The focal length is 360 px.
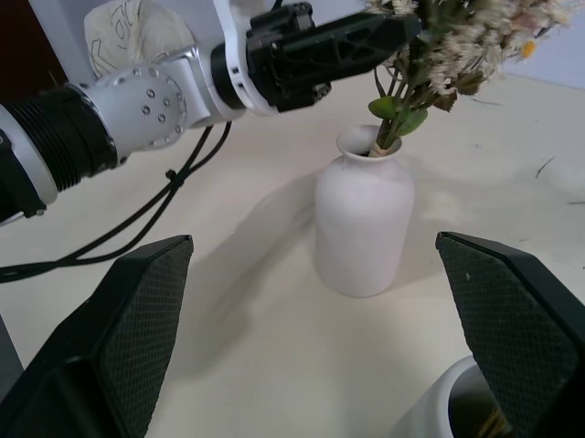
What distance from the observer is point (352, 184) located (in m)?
0.243

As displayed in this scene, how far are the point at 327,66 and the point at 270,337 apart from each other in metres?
0.208

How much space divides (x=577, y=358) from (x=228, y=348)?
0.852 feet

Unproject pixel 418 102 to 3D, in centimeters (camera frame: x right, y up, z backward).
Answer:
(7.8, 6.8, -21.2)

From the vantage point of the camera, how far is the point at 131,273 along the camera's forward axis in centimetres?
7.1

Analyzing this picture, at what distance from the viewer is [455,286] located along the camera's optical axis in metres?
0.095

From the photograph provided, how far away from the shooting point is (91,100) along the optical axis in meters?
0.194

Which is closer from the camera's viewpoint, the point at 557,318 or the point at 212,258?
the point at 557,318

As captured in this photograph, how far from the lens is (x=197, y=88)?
0.224 meters

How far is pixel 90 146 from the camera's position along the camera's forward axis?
0.632ft

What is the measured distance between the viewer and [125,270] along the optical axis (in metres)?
0.073

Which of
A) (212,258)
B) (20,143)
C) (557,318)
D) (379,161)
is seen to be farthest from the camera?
(212,258)

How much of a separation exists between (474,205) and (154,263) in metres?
0.375

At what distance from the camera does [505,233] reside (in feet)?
1.133

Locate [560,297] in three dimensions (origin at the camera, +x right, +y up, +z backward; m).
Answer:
(0.050, -0.014, -0.064)

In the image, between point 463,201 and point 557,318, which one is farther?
point 463,201

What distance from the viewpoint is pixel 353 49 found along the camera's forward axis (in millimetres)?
176

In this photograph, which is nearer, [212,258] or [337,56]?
[337,56]

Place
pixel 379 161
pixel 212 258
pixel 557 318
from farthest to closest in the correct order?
pixel 212 258 → pixel 379 161 → pixel 557 318

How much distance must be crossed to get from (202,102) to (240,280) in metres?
0.168

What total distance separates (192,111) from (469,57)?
0.161 metres

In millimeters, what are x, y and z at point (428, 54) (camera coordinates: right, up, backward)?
(72, 84, -183)

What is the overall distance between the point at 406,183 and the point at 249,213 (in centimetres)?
19.0
